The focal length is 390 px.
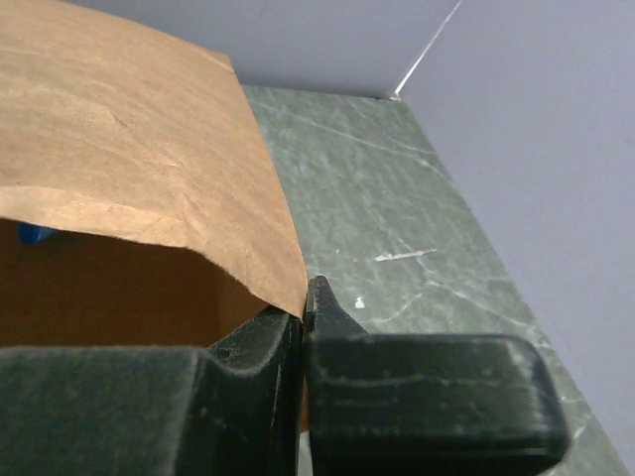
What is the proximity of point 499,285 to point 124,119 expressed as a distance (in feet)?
1.73

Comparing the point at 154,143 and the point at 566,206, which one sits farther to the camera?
the point at 566,206

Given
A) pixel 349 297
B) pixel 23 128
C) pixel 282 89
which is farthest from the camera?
pixel 282 89

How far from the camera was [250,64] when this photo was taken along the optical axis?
0.54 meters

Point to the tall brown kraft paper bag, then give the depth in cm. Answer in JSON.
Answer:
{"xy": [129, 149], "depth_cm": 10.6}

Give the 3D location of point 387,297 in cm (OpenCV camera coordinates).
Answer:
(6.9, 6.9, 43.5)

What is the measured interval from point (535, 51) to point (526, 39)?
22 mm

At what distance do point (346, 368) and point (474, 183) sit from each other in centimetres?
61.3

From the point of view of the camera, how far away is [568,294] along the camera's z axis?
0.50m

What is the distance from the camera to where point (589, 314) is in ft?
1.58

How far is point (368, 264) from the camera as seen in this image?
1.470 feet

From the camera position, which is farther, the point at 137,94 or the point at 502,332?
the point at 502,332

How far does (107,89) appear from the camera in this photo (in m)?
0.12

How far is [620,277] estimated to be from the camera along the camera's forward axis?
45.3 centimetres

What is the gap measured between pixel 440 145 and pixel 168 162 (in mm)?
592

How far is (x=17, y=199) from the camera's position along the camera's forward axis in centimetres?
7.9

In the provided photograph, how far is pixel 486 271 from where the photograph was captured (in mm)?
538

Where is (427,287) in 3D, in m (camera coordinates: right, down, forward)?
(0.123, 0.063, 0.470)
